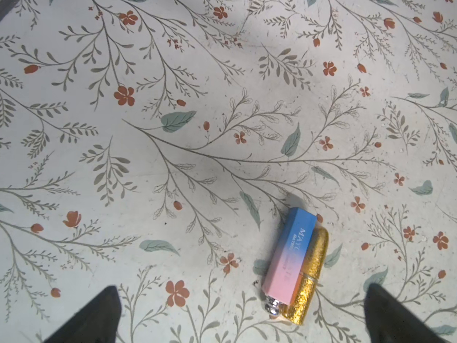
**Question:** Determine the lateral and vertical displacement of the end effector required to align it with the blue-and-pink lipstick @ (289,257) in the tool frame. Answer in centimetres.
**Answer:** Shift 3.9 cm right and 6.9 cm down.

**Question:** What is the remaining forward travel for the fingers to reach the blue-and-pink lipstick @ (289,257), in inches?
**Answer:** The blue-and-pink lipstick @ (289,257) is 3.2 in ahead.

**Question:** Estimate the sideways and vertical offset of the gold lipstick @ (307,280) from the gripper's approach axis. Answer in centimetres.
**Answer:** Go 5.4 cm right and 8.4 cm down.

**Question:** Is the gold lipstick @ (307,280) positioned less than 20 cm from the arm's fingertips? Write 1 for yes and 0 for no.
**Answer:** 1

